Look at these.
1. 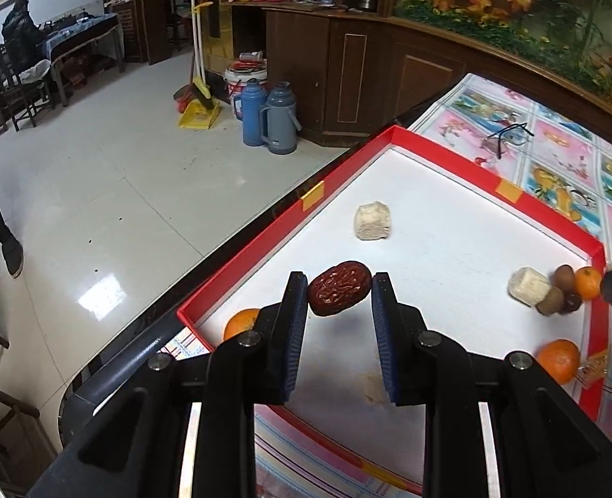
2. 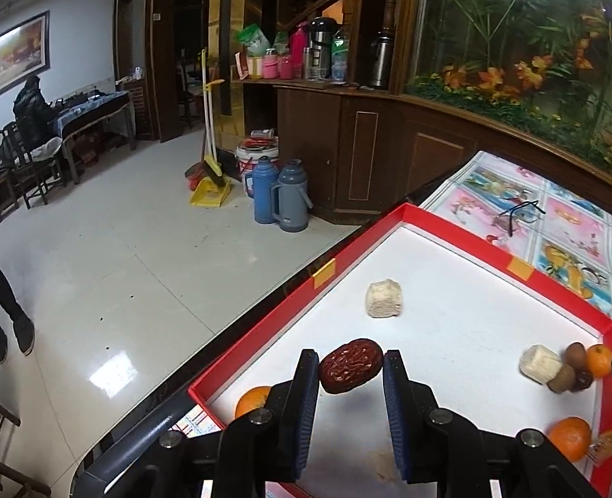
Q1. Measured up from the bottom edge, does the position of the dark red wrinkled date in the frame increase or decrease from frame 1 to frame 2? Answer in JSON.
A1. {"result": "decrease"}

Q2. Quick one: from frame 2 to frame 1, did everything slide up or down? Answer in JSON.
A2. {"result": "up"}

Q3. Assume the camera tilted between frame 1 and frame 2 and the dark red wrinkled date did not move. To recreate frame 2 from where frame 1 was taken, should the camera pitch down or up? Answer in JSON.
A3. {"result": "up"}

